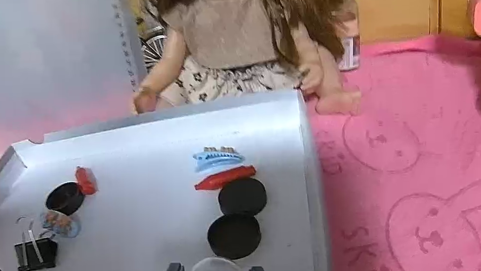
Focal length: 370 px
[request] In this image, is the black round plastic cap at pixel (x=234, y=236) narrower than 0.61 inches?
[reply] No.
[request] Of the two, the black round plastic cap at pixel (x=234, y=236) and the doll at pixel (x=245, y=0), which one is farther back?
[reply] doll
